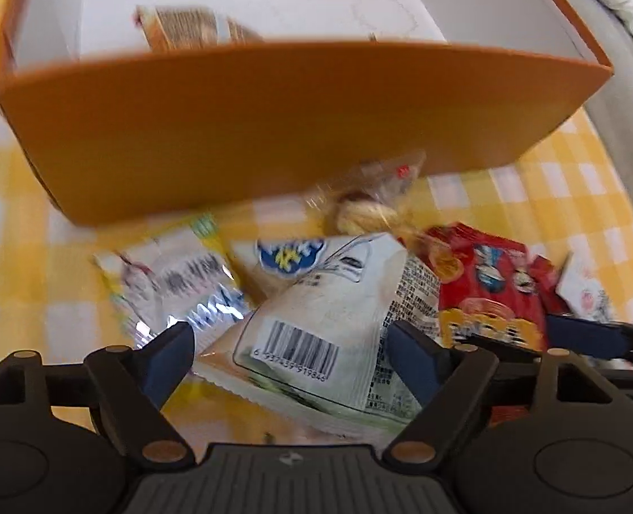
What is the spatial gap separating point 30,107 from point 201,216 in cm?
11.1

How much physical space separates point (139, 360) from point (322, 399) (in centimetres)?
6.1

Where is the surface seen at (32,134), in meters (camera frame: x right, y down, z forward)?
(-0.094, -0.039, 0.113)

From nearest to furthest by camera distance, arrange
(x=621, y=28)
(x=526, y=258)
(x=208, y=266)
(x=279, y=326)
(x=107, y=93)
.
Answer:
1. (x=107, y=93)
2. (x=279, y=326)
3. (x=208, y=266)
4. (x=526, y=258)
5. (x=621, y=28)

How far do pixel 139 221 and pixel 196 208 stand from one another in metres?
0.031

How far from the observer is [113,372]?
0.274 feet

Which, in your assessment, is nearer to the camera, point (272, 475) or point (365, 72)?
point (272, 475)

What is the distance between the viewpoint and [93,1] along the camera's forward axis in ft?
0.774

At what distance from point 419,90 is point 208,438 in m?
0.178

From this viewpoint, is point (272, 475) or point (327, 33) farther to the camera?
point (327, 33)

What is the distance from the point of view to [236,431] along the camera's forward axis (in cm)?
18.3

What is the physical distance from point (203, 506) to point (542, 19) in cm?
30.5

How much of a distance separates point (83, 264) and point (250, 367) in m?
0.115

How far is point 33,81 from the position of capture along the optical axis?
9.2 centimetres

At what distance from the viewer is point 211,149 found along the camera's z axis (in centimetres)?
15.8

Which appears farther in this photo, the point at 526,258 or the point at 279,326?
the point at 526,258

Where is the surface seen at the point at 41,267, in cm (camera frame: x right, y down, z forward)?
(-13.9, 0.7, 18.2)

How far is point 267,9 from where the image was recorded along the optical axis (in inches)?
10.75

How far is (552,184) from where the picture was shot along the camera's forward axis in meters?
0.293

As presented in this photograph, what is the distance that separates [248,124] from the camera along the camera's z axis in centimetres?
14.9

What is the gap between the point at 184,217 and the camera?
20.5 cm

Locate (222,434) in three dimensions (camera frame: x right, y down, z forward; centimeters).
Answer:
(-4.3, 8.3, 18.2)

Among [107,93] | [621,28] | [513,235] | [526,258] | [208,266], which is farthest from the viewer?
[621,28]
